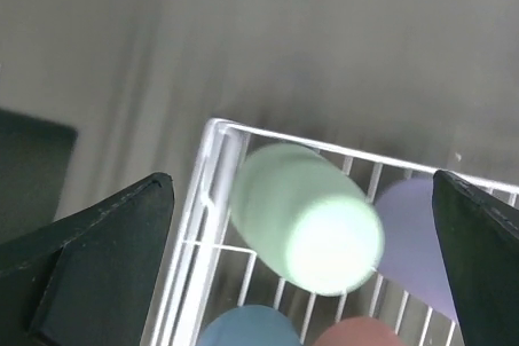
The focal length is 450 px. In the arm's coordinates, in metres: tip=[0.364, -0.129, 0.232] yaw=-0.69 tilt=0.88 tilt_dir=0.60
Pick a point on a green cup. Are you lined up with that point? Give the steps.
Green cup: at (300, 213)
Where the gripper would land if it went straight down: (218, 140)
Offset right in the picture: about 0.020 m
Offset up in the picture: about -0.026 m
Picture right, in the arm's axes = (cos(yaw), sin(yaw)) = (cos(-0.69), sin(-0.69)) = (0.771, -0.637)
Picture up, in the arm's axes = (-sin(yaw), cos(yaw)) = (0.637, 0.771)
Move = offset right * picture right + offset up * picture up = 0.020 * (0.771, -0.637) + (-0.026) * (0.637, 0.771) = (-0.001, -0.033) m
Goal = tip + move = (0.364, -0.129) + (-0.001, -0.033) = (0.363, -0.162) m
Length of the move = sqrt((-0.001)^2 + (-0.033)^2) = 0.033 m
Lined up (within 0.02 m)? 0.033 >= 0.02, so no
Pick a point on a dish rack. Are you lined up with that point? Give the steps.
Dish rack: at (217, 274)
Where the gripper would land if it went straight down: (218, 140)
Offset right in the picture: about -0.003 m
Offset up in the picture: about -0.108 m
Picture right, in the arm's axes = (cos(yaw), sin(yaw)) = (cos(-0.69), sin(-0.69)) = (0.771, -0.637)
Picture up, in the arm's axes = (-sin(yaw), cos(yaw)) = (0.637, 0.771)
Move = offset right * picture right + offset up * picture up = -0.003 * (0.771, -0.637) + (-0.108) * (0.637, 0.771) = (-0.071, -0.081) m
Goal = tip + move = (0.364, -0.129) + (-0.071, -0.081) = (0.293, -0.210) m
Length of the move = sqrt((-0.071)^2 + (-0.081)^2) = 0.108 m
Lined up (within 0.02 m)? 0.108 >= 0.02, so no
